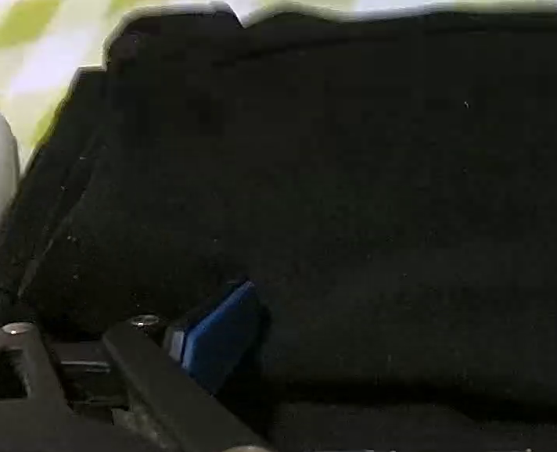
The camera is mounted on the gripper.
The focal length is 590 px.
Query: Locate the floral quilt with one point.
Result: not visible
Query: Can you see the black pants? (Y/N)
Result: Y
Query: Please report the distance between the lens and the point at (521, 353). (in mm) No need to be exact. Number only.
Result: 127
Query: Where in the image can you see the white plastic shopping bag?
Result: can't see any white plastic shopping bag
